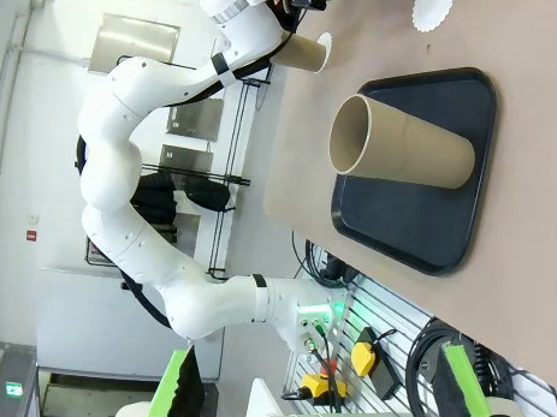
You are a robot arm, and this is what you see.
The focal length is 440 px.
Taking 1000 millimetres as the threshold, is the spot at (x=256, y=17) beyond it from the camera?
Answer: nope
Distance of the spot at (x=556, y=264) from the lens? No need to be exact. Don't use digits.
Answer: three hundred fifty-four millimetres
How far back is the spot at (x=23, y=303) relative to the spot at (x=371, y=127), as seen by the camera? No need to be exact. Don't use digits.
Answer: three thousand six hundred four millimetres
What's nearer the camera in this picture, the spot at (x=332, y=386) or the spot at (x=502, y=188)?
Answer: the spot at (x=502, y=188)
